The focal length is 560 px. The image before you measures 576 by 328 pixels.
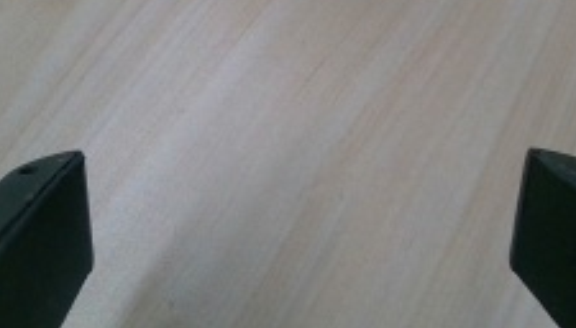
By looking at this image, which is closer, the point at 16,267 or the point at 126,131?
the point at 16,267

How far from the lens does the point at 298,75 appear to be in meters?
0.168

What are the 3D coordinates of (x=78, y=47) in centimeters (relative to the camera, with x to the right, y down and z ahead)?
(-6.2, -3.4, 15.8)

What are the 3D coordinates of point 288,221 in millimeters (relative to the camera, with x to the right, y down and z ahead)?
(0, 15, 151)

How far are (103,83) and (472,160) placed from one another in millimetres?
110

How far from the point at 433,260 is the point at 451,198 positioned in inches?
0.76

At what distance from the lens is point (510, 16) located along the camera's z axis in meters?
0.191

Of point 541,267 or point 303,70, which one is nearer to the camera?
point 541,267

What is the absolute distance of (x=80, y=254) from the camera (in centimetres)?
9.3

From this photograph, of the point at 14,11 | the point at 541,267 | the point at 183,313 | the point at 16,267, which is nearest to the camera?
the point at 16,267

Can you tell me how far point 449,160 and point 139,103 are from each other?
9.1 centimetres

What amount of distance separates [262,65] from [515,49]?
0.085 metres

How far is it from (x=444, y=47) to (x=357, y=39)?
0.094 feet

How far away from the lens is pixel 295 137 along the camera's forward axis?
160 millimetres

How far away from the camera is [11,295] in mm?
68

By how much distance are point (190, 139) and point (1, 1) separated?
0.072 m

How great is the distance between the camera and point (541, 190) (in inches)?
3.66

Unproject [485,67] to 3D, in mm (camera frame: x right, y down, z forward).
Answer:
(63, -31, 181)

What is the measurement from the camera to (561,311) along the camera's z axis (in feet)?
0.294

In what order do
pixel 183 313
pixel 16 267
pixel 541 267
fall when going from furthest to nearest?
pixel 183 313 > pixel 541 267 > pixel 16 267

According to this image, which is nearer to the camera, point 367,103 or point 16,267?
point 16,267

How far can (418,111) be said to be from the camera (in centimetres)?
17.1

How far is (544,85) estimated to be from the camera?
183 mm
